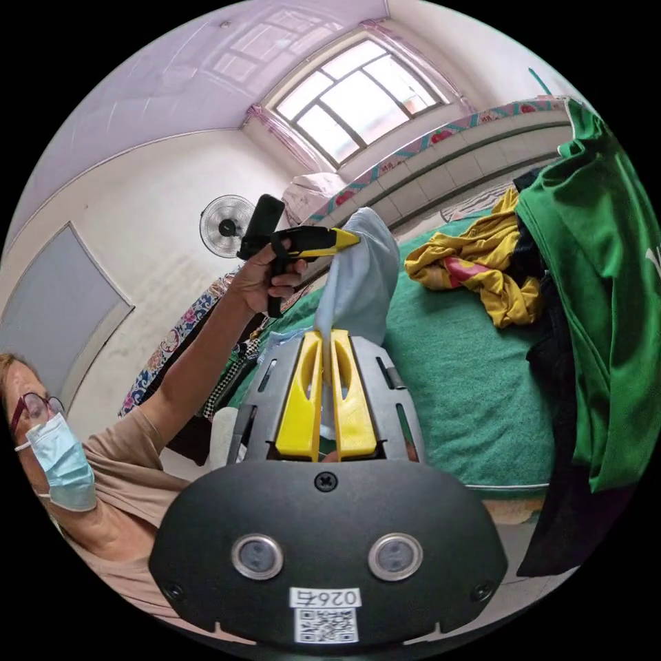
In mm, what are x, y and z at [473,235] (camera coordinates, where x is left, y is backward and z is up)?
(-388, -417, 281)

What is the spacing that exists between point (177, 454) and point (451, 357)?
6.173 ft

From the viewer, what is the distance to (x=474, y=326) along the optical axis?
350 mm

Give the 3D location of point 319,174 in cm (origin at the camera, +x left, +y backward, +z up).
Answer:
(23.1, -258.8, 269.9)

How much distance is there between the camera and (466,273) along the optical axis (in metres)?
0.393

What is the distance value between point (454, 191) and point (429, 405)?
1646 mm

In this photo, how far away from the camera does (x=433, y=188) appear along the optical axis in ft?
3.712

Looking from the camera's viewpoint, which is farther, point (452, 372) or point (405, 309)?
point (405, 309)

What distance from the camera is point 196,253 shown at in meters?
1.675

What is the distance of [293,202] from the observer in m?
2.589

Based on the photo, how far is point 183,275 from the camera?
61.11 inches

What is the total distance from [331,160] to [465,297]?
407.9 cm

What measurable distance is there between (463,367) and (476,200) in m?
0.875

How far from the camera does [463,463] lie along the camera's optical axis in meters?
0.208

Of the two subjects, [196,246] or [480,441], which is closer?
[480,441]

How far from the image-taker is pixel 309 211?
8.216 ft

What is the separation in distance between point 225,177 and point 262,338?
2.663m

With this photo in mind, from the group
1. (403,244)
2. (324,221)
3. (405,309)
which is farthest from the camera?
(324,221)

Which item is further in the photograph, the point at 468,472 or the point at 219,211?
the point at 219,211

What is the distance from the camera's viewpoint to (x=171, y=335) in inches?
50.95

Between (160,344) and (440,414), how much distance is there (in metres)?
1.846

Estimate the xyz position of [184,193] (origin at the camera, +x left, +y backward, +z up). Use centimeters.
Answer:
(187.8, -160.7, 180.3)

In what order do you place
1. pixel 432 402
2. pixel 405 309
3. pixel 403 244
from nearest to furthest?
pixel 432 402 → pixel 405 309 → pixel 403 244
